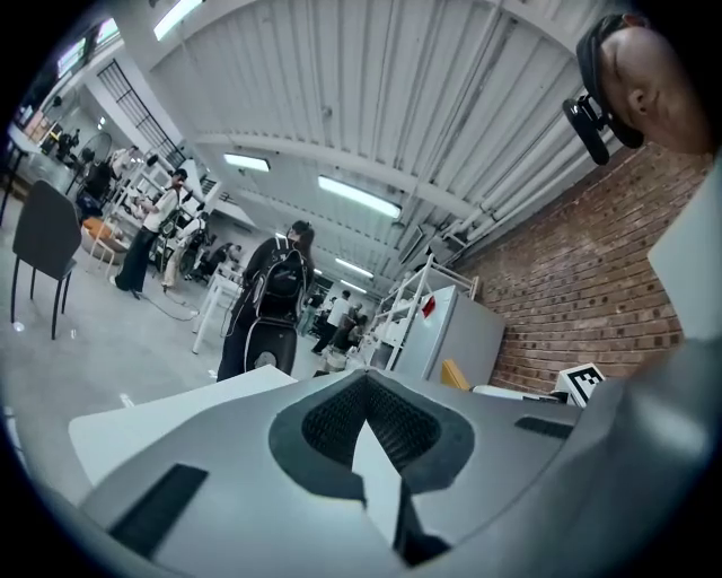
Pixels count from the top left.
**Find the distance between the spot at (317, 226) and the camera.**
Around 4.28 metres.

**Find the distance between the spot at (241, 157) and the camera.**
Around 2.19 metres.

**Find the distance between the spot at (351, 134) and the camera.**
Around 1.70 metres.

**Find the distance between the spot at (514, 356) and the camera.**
Around 0.93 metres.

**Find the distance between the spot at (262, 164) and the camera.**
Around 2.21 metres.

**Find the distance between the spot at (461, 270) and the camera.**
Around 2.34 metres.

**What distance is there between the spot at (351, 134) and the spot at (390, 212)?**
I'd say 1.13 metres.

